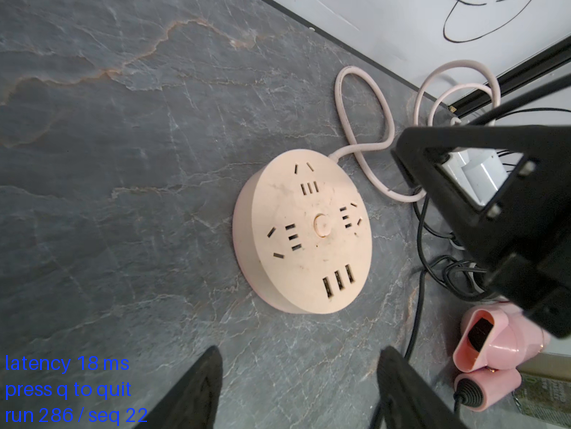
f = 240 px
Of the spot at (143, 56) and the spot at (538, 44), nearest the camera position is the spot at (143, 56).
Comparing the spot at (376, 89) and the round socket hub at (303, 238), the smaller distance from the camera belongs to the round socket hub at (303, 238).
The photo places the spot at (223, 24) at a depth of 200 mm.
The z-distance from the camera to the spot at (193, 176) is 158 mm.
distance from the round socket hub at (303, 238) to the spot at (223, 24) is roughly 174 mm
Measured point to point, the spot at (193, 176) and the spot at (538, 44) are 613 mm apart.
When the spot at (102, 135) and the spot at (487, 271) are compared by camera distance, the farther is the spot at (102, 135).
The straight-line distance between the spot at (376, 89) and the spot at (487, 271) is 267 mm.
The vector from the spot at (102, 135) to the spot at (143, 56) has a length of 58 mm.
